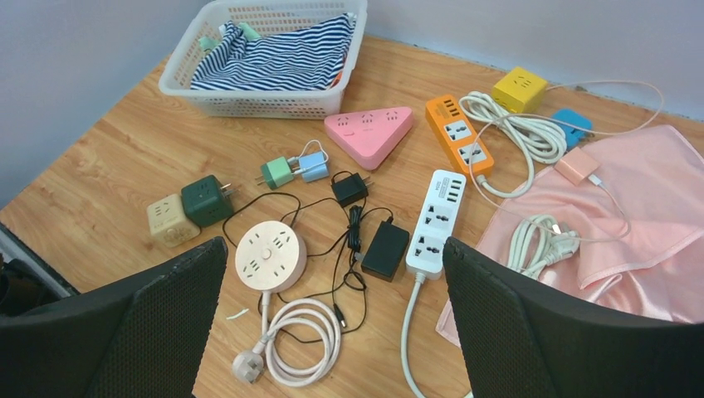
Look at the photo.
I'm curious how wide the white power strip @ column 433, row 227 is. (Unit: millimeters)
48 millimeters.

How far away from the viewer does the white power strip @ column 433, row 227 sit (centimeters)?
49.2 centimeters.

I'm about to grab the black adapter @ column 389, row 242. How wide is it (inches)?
1.8 inches.

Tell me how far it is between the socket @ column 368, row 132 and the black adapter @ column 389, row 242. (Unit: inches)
7.5 inches.

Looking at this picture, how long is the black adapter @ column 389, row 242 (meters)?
0.075 meters.

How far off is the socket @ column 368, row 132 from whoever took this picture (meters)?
0.580 meters.

